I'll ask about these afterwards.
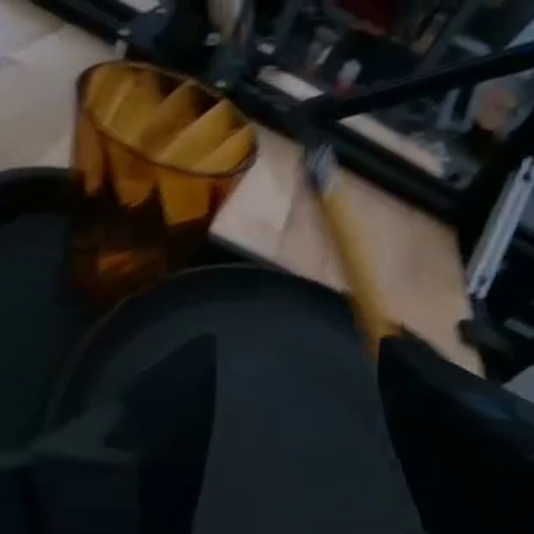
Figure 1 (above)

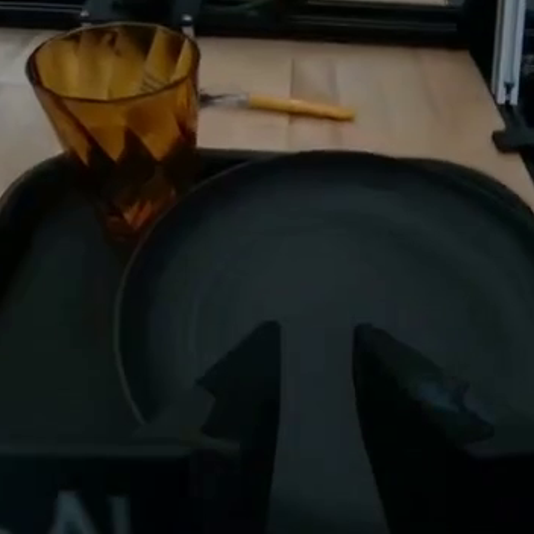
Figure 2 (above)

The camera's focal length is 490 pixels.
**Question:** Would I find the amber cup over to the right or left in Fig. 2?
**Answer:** left

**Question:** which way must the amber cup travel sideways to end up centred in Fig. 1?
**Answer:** right

